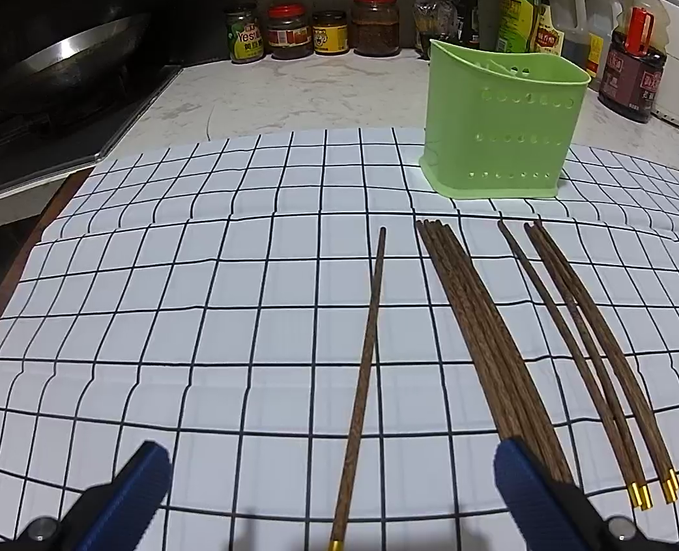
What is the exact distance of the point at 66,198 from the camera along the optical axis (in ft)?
1.361

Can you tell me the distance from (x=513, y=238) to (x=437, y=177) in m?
0.094

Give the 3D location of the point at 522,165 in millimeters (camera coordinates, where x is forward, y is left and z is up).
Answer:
(342, -170, 109)

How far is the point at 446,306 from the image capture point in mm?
274

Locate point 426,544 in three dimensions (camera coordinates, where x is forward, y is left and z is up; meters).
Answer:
(0.167, -0.046, -0.135)

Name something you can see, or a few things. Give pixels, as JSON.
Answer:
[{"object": "green-labelled glass jar", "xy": [246, 34]}]

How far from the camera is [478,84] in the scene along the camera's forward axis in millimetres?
280

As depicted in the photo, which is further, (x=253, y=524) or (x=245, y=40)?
(x=245, y=40)

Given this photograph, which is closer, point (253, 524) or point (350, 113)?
point (253, 524)

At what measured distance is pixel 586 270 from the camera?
0.299 meters

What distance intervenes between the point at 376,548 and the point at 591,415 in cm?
15.7

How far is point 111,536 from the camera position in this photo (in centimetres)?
6.3

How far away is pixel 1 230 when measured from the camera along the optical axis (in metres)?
0.557

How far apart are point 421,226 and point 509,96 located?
0.448ft

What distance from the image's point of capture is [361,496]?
7.35 inches

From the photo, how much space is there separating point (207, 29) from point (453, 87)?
666 mm

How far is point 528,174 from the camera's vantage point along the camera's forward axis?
1.152ft
